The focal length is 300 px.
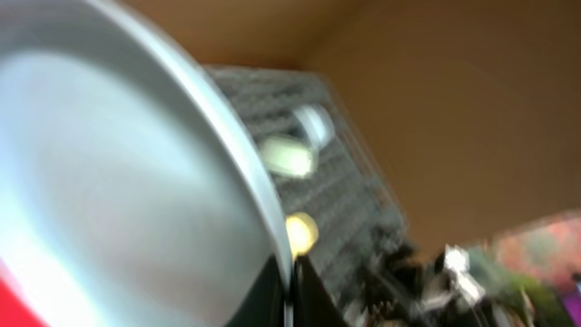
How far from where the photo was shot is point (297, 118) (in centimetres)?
62.7

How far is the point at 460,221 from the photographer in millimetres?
828

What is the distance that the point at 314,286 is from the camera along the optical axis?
0.228 ft

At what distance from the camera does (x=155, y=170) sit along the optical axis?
0.351 feet

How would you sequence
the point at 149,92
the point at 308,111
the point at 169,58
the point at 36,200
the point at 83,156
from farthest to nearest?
the point at 308,111 > the point at 36,200 > the point at 83,156 > the point at 149,92 > the point at 169,58

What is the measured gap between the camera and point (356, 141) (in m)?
0.874

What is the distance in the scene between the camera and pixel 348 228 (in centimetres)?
66.8

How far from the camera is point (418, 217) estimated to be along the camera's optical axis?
88.3cm

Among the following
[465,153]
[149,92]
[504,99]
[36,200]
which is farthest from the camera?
[465,153]

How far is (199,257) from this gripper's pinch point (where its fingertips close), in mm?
38

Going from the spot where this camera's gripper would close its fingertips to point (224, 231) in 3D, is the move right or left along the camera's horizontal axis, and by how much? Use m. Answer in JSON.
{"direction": "left", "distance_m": 0.023}

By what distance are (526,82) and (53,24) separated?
882 mm

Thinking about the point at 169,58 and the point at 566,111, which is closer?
the point at 169,58

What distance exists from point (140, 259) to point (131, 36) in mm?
88

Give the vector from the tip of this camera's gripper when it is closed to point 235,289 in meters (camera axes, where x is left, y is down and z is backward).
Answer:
(0.020, 0.012, -0.013)

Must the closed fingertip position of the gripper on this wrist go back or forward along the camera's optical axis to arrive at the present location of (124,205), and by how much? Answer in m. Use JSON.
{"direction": "forward", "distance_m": 0.022}

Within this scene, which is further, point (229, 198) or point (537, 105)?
point (537, 105)

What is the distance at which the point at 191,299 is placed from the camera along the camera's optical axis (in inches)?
4.72

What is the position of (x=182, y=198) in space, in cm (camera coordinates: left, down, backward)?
(3.9, 1.2, -10.6)

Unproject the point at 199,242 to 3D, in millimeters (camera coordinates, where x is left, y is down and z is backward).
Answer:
(34, 29, -109)

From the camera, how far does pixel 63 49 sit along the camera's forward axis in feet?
0.343

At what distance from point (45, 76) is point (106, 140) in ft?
0.114

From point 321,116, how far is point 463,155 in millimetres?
424

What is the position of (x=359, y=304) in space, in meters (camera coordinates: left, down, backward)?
(-0.118, 0.244, -0.511)

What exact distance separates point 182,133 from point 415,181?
2.822 feet

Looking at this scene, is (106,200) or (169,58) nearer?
(169,58)

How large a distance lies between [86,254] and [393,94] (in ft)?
2.761
